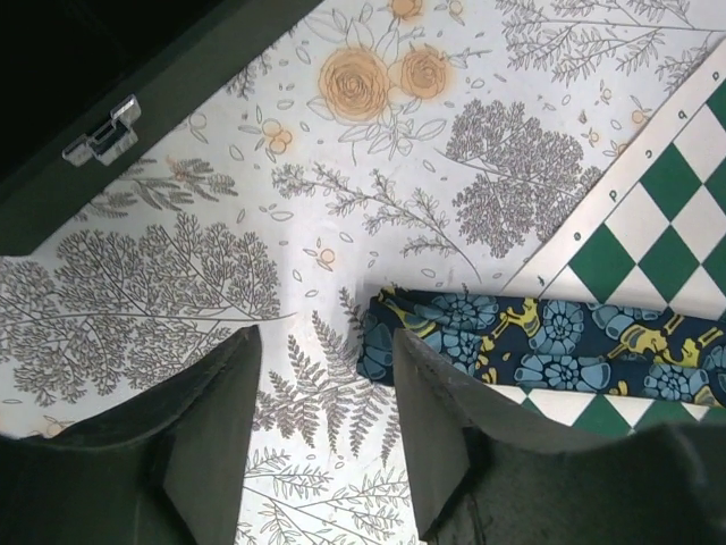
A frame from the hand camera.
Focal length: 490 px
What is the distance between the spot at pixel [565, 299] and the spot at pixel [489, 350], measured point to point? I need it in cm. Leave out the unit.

6.5

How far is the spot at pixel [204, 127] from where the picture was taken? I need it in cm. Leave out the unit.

23.8

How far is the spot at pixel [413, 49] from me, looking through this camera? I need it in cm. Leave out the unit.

27.1

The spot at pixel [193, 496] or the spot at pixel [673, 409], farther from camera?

spot at pixel [673, 409]

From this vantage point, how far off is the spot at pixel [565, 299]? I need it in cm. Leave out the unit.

30.3

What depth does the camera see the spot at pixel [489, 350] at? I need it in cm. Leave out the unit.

27.6

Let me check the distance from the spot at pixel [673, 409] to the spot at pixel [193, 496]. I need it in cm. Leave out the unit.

34.8

